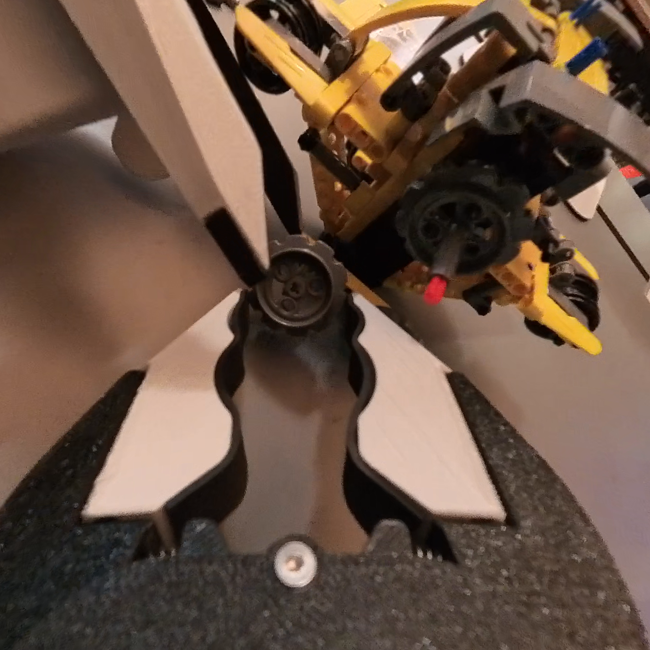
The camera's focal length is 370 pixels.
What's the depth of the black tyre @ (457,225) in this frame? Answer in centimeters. 12.0 cm.
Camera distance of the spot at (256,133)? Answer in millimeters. 138 mm.
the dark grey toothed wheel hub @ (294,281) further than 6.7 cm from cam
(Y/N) Y.
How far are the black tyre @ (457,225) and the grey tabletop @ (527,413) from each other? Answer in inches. 7.2 in.
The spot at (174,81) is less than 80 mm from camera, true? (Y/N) Y.
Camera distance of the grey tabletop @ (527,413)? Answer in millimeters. 251 mm.
